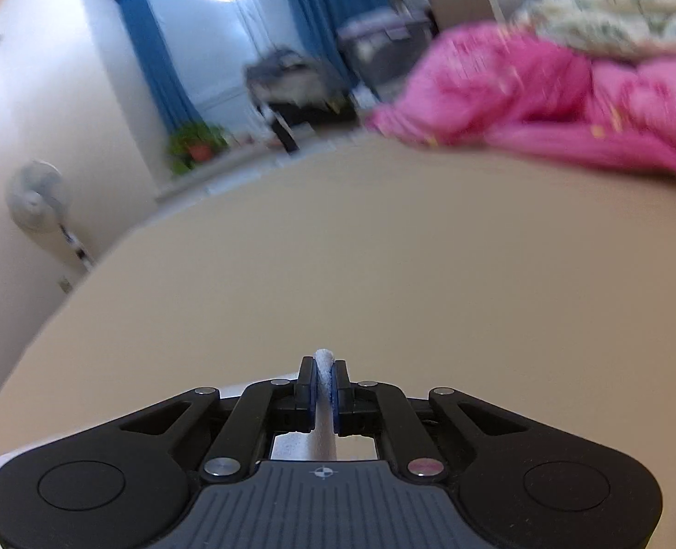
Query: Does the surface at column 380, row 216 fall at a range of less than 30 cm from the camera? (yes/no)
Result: no
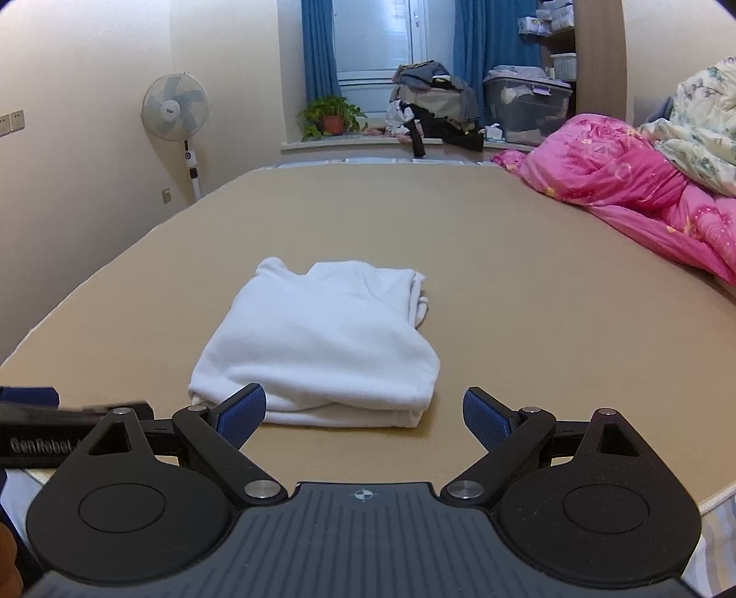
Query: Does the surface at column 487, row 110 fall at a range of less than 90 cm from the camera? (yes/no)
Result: no
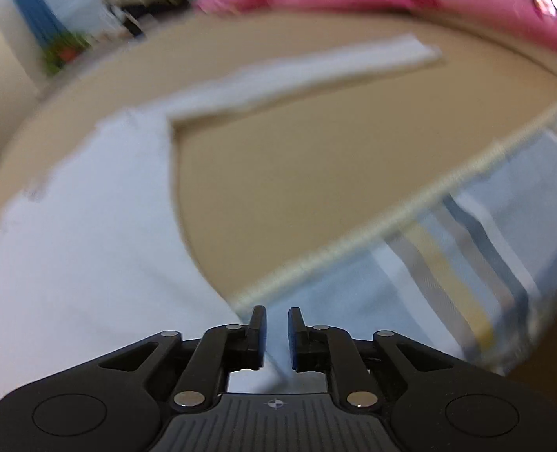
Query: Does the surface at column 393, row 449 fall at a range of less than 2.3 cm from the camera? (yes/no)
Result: no
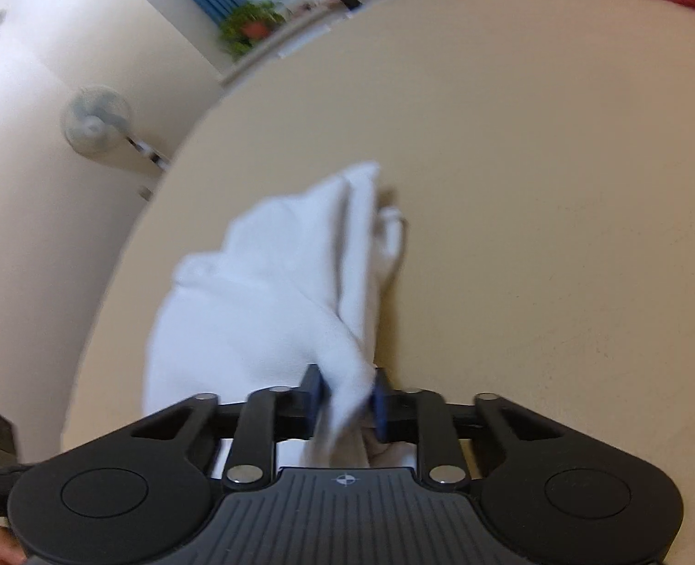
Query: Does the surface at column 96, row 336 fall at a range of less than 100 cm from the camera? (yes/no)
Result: yes
